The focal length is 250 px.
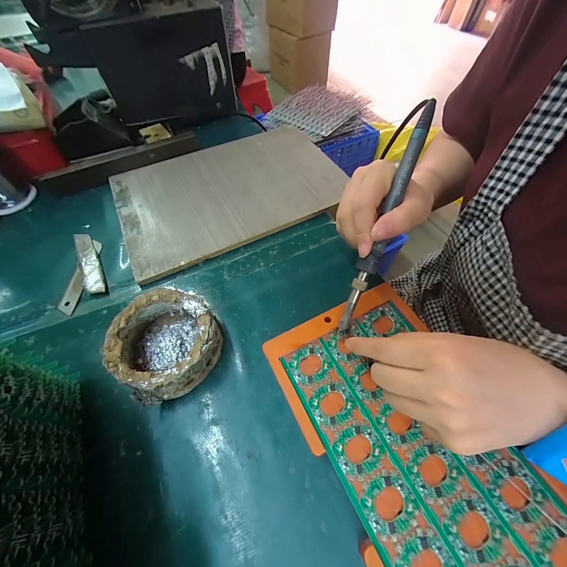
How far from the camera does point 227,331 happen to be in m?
0.243

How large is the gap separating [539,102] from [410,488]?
0.885 feet

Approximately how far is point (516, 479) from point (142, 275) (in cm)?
35.6

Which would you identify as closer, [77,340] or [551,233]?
[551,233]

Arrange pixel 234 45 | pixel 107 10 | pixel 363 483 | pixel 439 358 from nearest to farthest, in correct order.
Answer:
1. pixel 439 358
2. pixel 363 483
3. pixel 107 10
4. pixel 234 45

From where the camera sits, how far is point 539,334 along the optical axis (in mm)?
155

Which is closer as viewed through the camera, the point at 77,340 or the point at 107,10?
the point at 77,340

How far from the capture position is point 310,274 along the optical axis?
27.9cm

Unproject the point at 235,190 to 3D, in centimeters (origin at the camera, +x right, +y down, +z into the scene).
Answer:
(-6.6, -12.8, 34.6)

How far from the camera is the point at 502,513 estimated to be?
16.4 centimetres

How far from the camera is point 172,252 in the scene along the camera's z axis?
0.937ft

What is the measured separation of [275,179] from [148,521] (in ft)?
1.216

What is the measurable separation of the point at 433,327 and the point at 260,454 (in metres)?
0.278

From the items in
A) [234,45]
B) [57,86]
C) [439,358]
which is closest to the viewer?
[439,358]

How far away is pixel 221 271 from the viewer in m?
0.283

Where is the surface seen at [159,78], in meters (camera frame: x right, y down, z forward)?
(-0.192, -0.318, 0.390)

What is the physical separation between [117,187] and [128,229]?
0.280 ft

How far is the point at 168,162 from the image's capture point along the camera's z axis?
370mm

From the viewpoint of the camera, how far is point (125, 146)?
0.358 meters

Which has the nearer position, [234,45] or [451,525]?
[451,525]

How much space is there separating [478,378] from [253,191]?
312 millimetres

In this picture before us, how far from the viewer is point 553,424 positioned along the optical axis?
0.474 ft

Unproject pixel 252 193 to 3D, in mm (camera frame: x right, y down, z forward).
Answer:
(-42, -123, 344)
